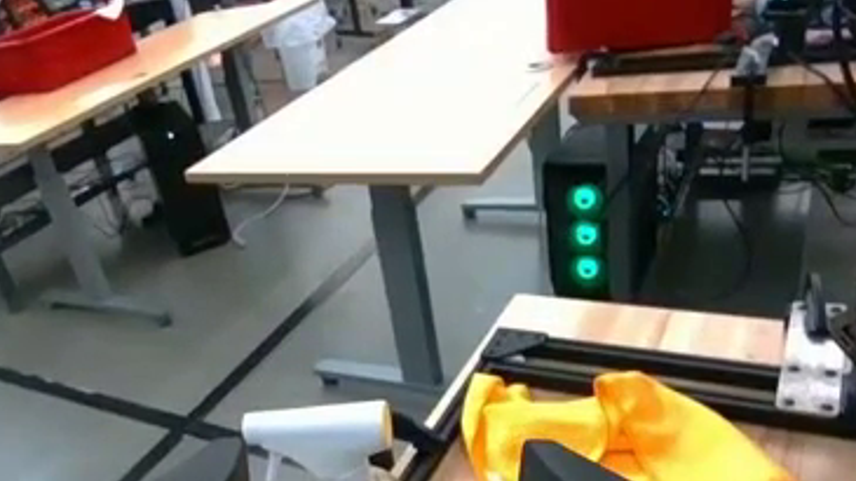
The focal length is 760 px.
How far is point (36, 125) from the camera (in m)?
2.708
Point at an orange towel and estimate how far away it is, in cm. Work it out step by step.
Pixel: (639, 430)
Edges: (465, 434), (778, 466)
Span in pixels = sqrt((778 - 465)**2 + (466 - 434)**2) = 315 px
Real span ~ 27.0 cm
Distance from the camera = focal length * real span / span in pixels = 760 * 27.0 / 315 = 65.1 cm
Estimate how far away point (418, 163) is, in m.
1.597
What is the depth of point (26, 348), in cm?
326.2
